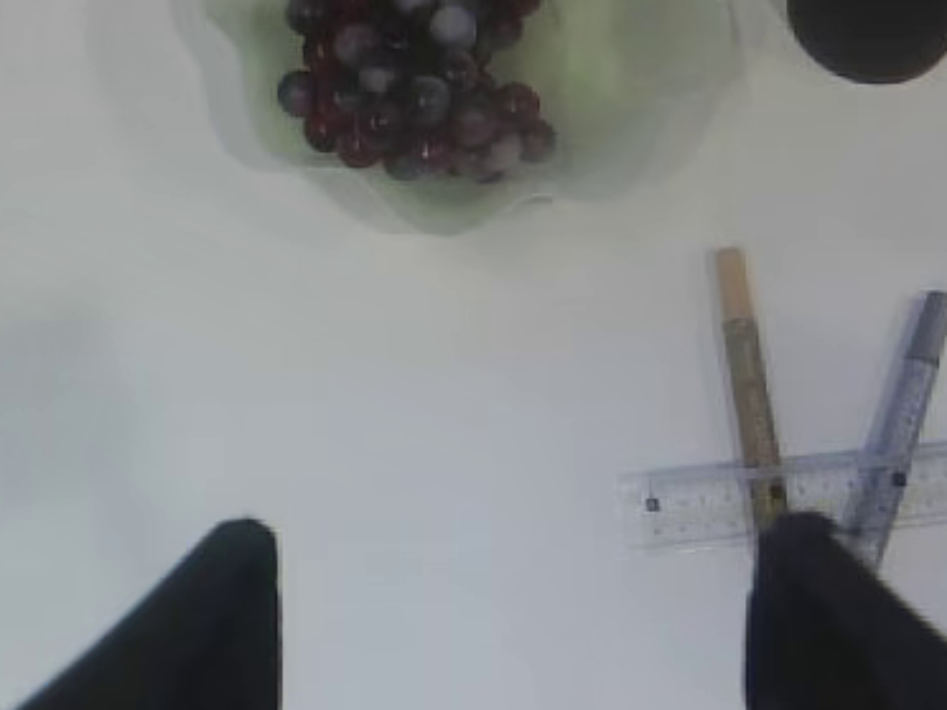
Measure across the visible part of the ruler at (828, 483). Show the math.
Real span ≈ 2.6 cm
Endpoints: (826, 454), (832, 520)
Span in pixels = √((832 - 826)² + (520 - 454)²) = 66 px
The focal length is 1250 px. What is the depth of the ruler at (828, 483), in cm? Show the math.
Distance = focal length × real span / span in pixels = 1250 × 2.6 / 66 = 49.2 cm
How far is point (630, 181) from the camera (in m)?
0.55
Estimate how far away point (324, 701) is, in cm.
46.8
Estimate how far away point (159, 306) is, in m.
0.52
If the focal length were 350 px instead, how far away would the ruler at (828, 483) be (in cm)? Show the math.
Distance = focal length × real span / span in pixels = 350 × 2.6 / 66 = 13.8 cm
